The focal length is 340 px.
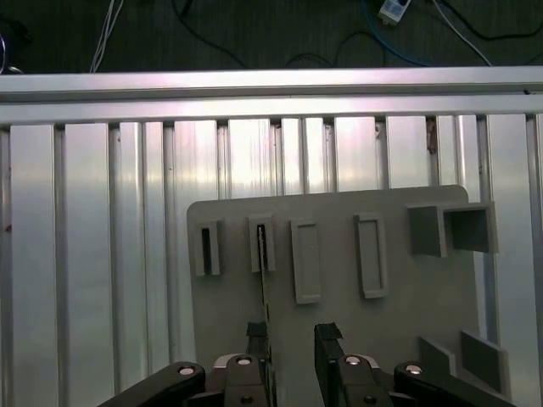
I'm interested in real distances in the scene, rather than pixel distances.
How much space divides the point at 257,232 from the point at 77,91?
171 millimetres

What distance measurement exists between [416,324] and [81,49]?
1.266 m

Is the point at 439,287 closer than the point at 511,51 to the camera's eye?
Yes

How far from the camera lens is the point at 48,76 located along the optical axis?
24.5 cm

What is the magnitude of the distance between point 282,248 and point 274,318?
50 millimetres

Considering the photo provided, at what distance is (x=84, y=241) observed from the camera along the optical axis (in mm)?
244

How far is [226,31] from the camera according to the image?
1.096 metres

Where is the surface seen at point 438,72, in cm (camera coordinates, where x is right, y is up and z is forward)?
(12.9, 10.4, 25.6)

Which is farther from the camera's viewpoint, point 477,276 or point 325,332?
point 477,276

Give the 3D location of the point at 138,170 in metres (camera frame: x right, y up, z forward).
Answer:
(-0.099, 0.028, 0.249)

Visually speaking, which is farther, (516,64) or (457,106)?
(516,64)

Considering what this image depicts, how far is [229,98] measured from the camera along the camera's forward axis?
0.257 metres

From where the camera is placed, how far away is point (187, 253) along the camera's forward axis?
247 mm

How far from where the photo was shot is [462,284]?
0.245m

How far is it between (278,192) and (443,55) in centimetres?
115.6

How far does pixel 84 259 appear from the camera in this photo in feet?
0.798

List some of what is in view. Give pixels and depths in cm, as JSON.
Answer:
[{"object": "fixture", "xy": [387, 321], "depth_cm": 24.1}]

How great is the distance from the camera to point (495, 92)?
26.5cm
